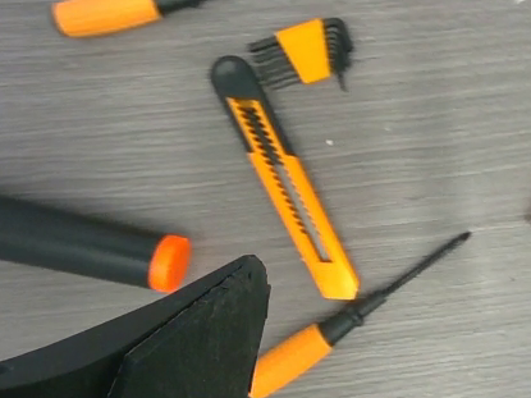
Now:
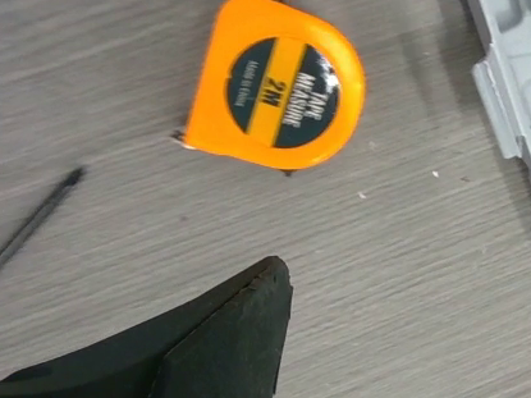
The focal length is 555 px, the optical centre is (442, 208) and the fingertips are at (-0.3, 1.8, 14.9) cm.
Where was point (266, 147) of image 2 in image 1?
out of view
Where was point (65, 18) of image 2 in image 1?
[491, 149]
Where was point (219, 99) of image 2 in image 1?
out of view
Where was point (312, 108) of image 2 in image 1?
out of view
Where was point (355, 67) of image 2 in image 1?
out of view
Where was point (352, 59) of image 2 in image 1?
out of view
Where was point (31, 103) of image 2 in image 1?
[457, 190]
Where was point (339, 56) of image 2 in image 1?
out of view
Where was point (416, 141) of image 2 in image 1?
out of view
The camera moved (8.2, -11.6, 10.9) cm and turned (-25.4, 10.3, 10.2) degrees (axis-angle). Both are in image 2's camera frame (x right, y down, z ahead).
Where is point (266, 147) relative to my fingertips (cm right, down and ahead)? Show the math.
Match in image 1: out of view, so can't triangulate
Depth ≈ 20.6 cm
Right of the camera = (x - centre x) × depth / focal length = (266 - 442) × 20.6 / 555 = -6.5 cm
Down from the camera = (y - centre y) × depth / focal length = (147 - 208) × 20.6 / 555 = -2.3 cm
Offset = (right, down, depth) - fingertips = (-6.5, -2.3, 20.6) - (-0.3, 1.8, 14.9) = (-6.2, -4.1, 5.7) cm
Between the fingers? no
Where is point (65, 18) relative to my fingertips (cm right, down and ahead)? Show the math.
Match in image 1: (491, 149)
Lens distortion: small
Corrected for the turn = (491, 149) rotated by (25.4, -10.3, -10.2) degrees = (351, -131)
Disparity in x = 351 - 65 = 286 px
Pixels from centre = 351 - 442 = -91 px
Depth = (focal length × move right - pixels from centre × move ahead) / disparity = (555 × 8.2 - (-91) × 10.9) / 286 = (4551 - (-991.9)) / 286 = 5542.9 / 286 = 19.4 cm
Right of the camera ≈ -13.4 cm
Down from the camera ≈ -6.7 cm
Offset = (right, down, depth) - fingertips = (-13.4, -6.7, 19.4) - (-0.3, 1.8, 14.9) = (-13.1, -8.5, 4.5) cm
Between the fingers? no
